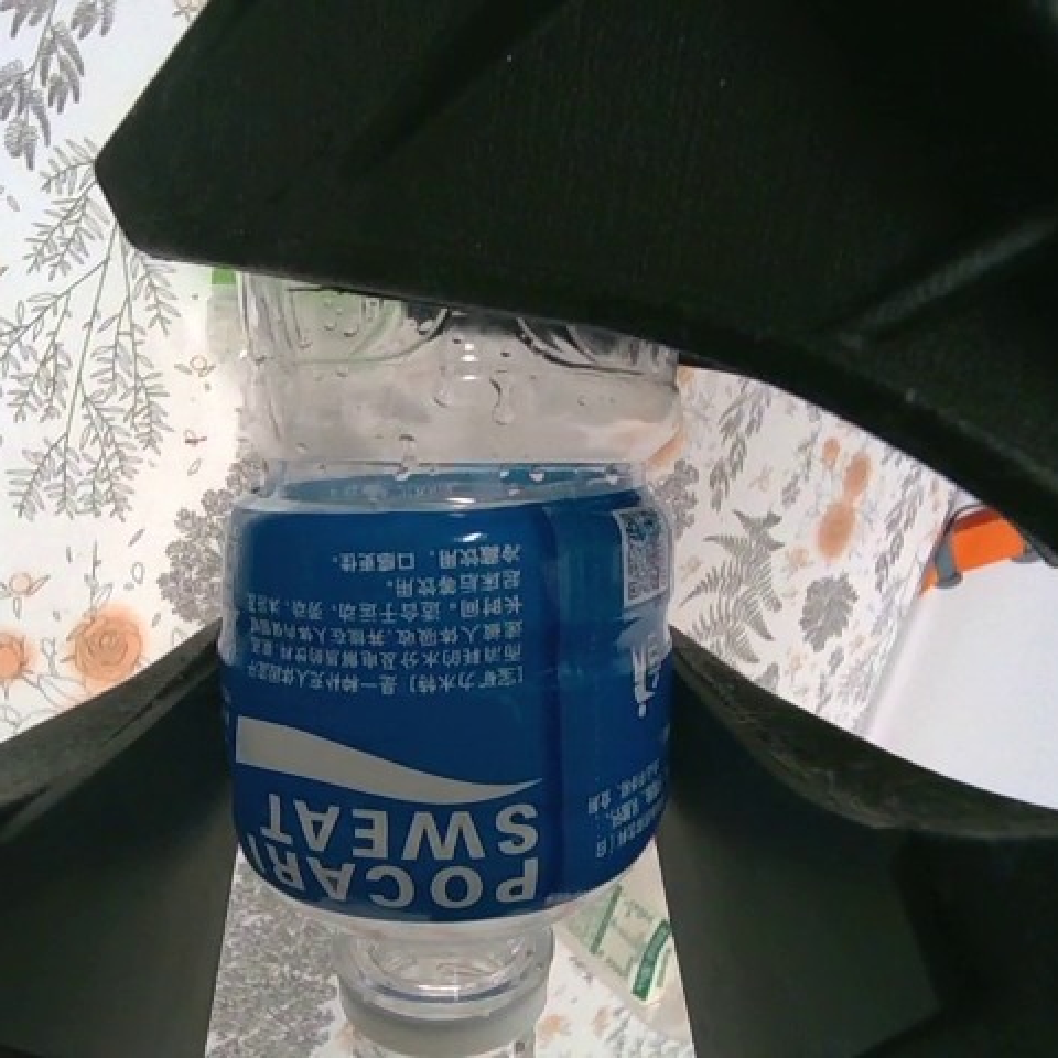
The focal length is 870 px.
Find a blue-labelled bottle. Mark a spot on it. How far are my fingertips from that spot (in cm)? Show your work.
Where the fingertips would meet: at (448, 637), depth ≈ 14.9 cm
Blue-labelled bottle: at (446, 640), depth ≈ 9.3 cm
Forward = object depth - fingertip depth = 9.3 - 14.9 = -5.6 cm
Right of the fingertips ≈ 0.0 cm
Down from the fingertips ≈ -0.7 cm
Straight-line distance = √(forward² + right² + down²) = √((-5.6)² + 0.0² + (-0.7)²) = 5.6 cm
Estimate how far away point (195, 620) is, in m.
0.374
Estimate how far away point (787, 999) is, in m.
0.080
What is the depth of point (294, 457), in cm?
11.1
